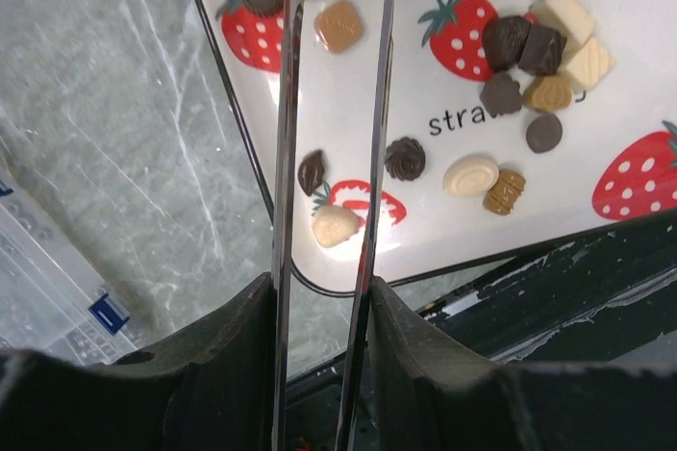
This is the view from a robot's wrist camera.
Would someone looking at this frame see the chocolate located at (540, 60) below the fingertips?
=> no
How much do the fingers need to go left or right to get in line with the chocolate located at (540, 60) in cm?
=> 13 cm right
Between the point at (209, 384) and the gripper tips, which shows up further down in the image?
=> the point at (209, 384)
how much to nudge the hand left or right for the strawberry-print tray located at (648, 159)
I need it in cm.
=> 22 cm right
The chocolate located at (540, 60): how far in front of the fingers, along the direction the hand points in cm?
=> 16 cm
